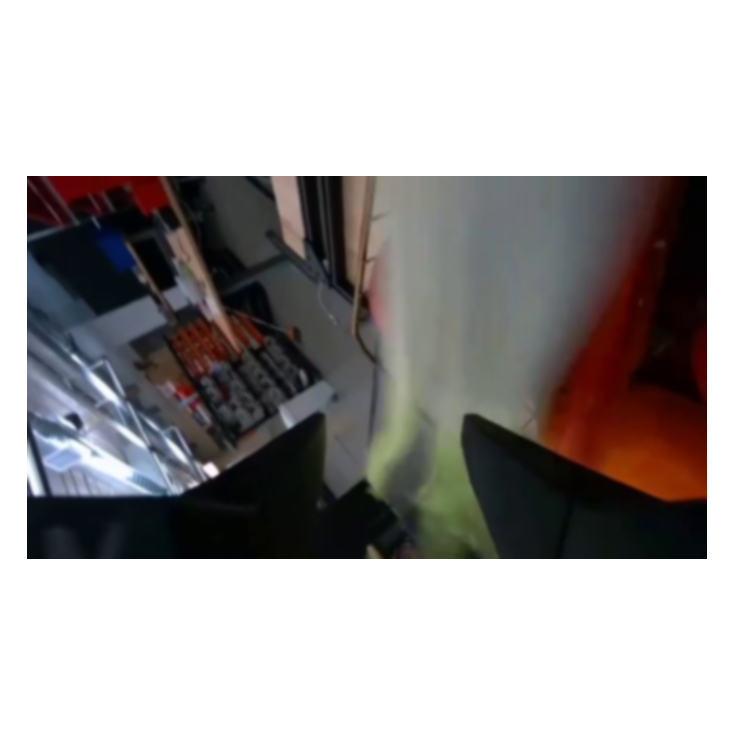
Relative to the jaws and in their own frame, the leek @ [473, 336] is 3.7 cm to the right, 1.7 cm up and 5.4 cm forward.
